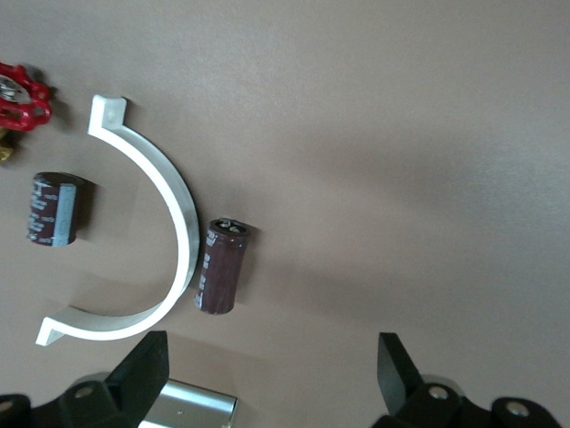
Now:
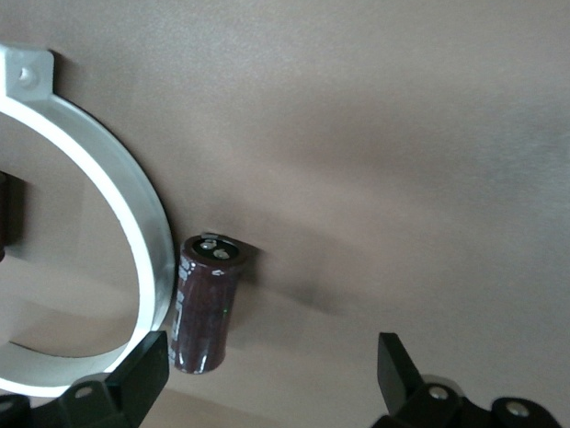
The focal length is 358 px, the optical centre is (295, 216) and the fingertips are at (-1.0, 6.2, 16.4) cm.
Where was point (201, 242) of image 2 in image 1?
[220, 223]
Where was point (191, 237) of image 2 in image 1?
[212, 220]
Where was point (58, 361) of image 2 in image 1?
[107, 318]
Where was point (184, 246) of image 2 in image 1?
[210, 224]
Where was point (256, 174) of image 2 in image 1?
[258, 178]
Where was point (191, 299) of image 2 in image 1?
[214, 259]
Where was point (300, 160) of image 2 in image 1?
[287, 169]
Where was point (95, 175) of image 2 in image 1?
[152, 177]
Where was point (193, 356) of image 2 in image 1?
[214, 301]
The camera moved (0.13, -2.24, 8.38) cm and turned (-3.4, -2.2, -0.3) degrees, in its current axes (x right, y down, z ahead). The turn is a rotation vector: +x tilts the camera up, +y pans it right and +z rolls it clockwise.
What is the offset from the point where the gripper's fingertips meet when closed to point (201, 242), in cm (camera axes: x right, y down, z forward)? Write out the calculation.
Same point in image 1: (220, 223)
Lens distortion: small
Corrected for the turn = (220, 223) rotated by (3.4, 2.2, 0.3) degrees = (234, 201)
Shift in y = 201 − 242 = -41 px
Pixels from centre = 201 − 216 = -15 px
Depth = (focal length × move down − pixels from centre × move ahead) / shift = (358 × (-2.24) − (-15) × 8.38) / (-41) = (-801.92 − (-125.7)) / (-41) = -676.22 / (-41) = 16.5 cm
Right of the camera = (x − centre x) × depth / focal length = (201 − 295) × 16.5 / 358 = -4.3 cm
Down from the camera = (y − centre y) × depth / focal length = (242 − 216) × 16.5 / 358 = 1.2 cm
Offset = (right, down, depth) − fingertips = (-4.3, 1.2, 16.5) − (-1.0, 6.2, 16.4) = (-3.3, -5.0, 0.1) cm
Is that point where the fingertips would close? no
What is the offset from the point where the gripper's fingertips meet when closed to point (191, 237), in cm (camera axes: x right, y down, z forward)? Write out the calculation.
Same point in image 1: (212, 220)
Lens distortion: small
Corrected for the turn = (212, 220) rotated by (3.4, 2.2, 0.3) degrees = (226, 198)
Shift in y = 198 − 237 = -39 px
Pixels from centre = 198 − 216 = -18 px
Depth = (focal length × move down − pixels from centre × move ahead) / shift = (358 × (-2.24) − (-18) × 8.38) / (-39) = (-801.92 − (-150.84)) / (-39) = -651.08 / (-39) = 16.7 cm
Right of the camera = (x − centre x) × depth / focal length = (191 − 295) × 16.7 / 358 = -4.9 cm
Down from the camera = (y − centre y) × depth / focal length = (237 − 216) × 16.7 / 358 = 1.0 cm
Offset = (right, down, depth) − fingertips = (-4.9, 1.0, 16.7) − (-1.0, 6.2, 16.4) = (-3.9, -5.2, 0.3) cm
Is that point where the fingertips would close? no
